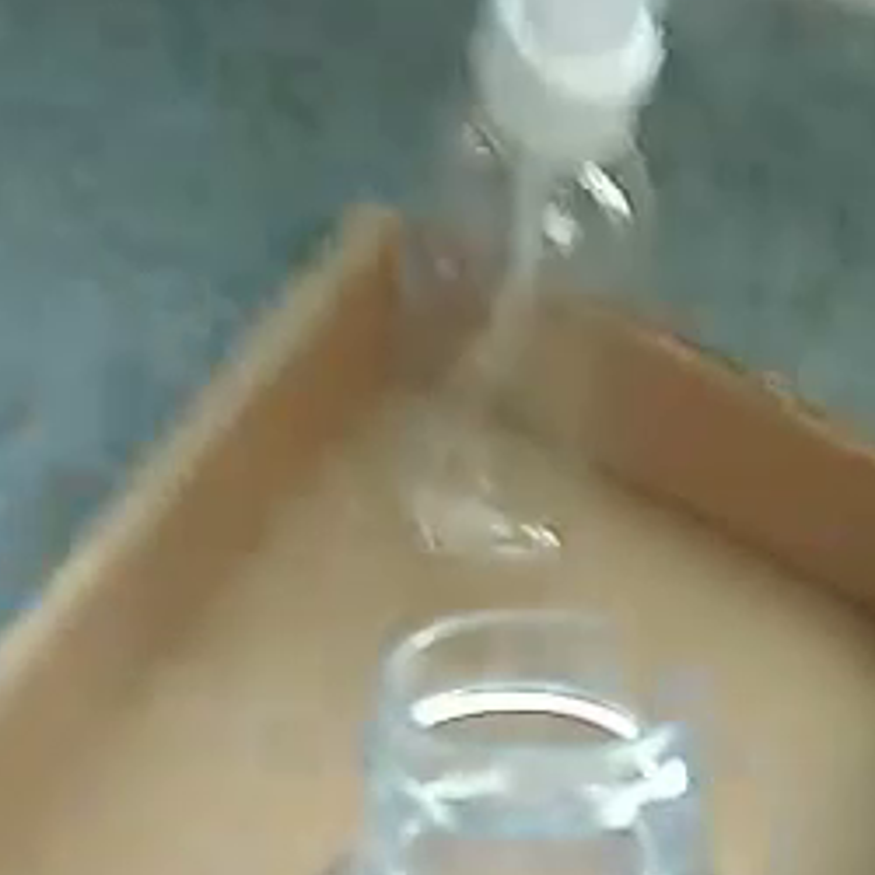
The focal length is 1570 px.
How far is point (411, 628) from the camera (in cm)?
30.4
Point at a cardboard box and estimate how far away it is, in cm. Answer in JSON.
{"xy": [138, 778], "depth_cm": 28.1}
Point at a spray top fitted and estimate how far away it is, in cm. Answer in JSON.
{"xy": [572, 33], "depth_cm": 20.4}
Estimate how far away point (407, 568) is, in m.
0.310
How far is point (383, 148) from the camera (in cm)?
35.9
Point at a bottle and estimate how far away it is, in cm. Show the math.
Location: (526, 243)
Endpoints: (436, 190), (647, 254)
Size in pixels = sqrt((647 - 436)^2 + (254 - 190)^2) = 220 px
Physical size: about 3.5 cm
Distance = focal length * physical size / size in pixels = 1570 * 3.5 / 220 = 25.0 cm
